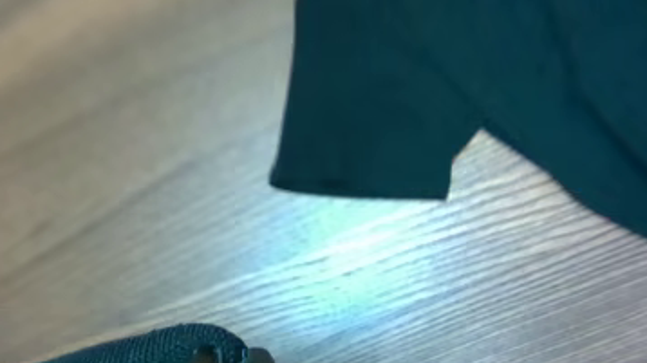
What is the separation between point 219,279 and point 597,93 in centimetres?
34.0

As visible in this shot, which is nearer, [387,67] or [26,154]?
[387,67]

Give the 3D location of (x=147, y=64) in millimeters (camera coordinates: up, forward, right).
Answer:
(118, 570, -178)

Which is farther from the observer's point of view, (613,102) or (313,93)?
(313,93)

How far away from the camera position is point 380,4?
53.8 centimetres

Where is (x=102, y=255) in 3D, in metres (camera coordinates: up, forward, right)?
(-0.070, 0.531, -0.209)

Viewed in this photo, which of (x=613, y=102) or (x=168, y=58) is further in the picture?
(x=168, y=58)

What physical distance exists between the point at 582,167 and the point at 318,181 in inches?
8.05

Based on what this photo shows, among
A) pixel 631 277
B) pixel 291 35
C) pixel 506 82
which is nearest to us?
pixel 631 277

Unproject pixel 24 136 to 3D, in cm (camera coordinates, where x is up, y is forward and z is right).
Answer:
(4.7, 57.2, -31.2)

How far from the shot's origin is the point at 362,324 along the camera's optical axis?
489 millimetres

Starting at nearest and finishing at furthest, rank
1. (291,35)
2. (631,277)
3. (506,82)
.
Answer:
(631,277), (506,82), (291,35)

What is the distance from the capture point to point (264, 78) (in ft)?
1.80

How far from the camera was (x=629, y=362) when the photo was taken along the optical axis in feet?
1.51

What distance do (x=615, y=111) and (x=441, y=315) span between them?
0.673ft

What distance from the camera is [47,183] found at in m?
0.56

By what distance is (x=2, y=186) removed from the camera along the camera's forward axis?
0.56 meters

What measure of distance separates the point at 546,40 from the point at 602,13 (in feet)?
0.15

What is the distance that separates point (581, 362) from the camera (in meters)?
0.47

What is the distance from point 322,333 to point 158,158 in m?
0.22

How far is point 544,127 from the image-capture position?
49.7cm

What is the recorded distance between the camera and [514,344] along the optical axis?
0.47 meters

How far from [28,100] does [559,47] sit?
0.51 m
